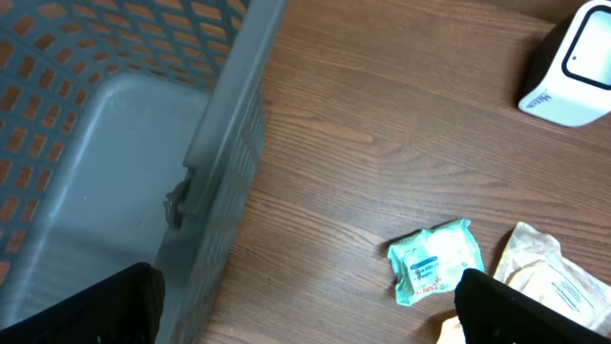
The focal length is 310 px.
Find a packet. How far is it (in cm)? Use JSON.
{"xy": [431, 256], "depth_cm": 36.6}
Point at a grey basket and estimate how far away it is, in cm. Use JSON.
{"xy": [117, 105], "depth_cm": 40.0}
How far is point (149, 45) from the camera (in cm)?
32.2
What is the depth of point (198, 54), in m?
0.31
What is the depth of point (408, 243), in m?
0.37
